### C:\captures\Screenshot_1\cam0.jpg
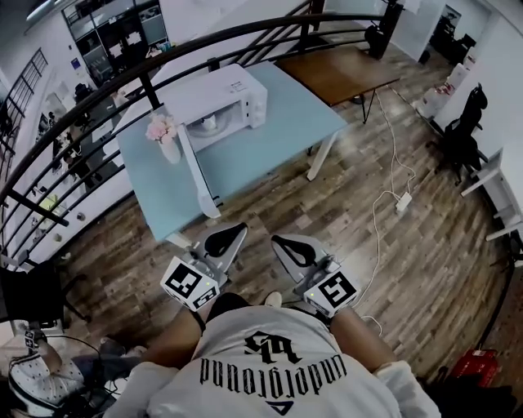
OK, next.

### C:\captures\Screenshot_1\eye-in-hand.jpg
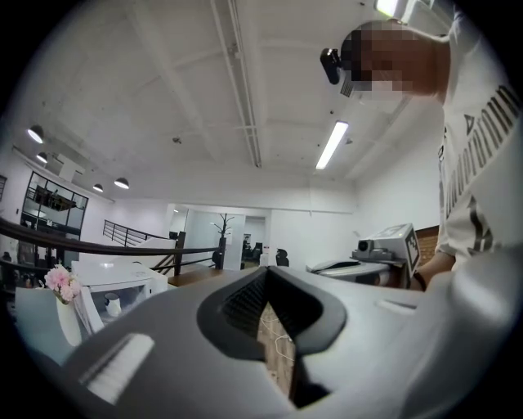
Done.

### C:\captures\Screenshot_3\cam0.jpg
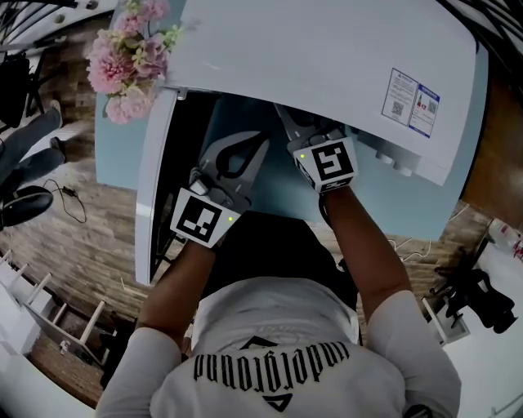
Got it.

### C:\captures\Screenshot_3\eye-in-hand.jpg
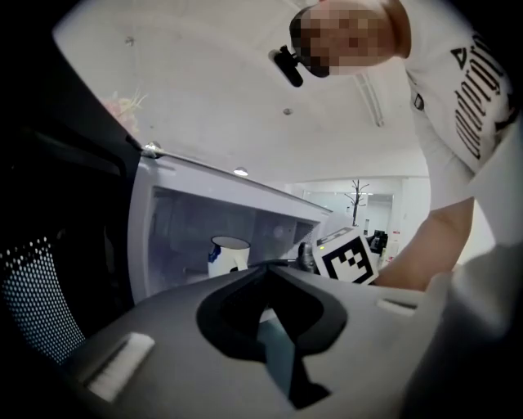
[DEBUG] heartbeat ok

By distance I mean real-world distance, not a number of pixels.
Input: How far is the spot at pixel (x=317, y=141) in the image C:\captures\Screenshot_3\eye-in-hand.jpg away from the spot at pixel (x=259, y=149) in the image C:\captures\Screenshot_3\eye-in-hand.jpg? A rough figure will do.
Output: 2.5 m
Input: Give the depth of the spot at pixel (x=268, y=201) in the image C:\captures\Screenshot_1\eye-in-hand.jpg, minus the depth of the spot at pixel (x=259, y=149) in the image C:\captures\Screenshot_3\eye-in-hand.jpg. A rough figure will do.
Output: -1.7 m
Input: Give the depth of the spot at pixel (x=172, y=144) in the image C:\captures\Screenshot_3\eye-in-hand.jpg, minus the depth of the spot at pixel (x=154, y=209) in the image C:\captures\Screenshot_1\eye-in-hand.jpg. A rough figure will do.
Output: 1.6 m
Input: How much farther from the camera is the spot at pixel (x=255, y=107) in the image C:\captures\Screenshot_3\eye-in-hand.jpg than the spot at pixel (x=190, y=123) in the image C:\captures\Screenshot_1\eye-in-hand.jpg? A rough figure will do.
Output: 0.6 m
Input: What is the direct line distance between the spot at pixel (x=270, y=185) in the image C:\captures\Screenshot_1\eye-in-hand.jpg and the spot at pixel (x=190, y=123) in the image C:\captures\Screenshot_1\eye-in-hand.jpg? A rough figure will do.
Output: 2.6 m
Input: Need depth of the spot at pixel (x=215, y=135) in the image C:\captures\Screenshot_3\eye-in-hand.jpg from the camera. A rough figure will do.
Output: 4.4 m
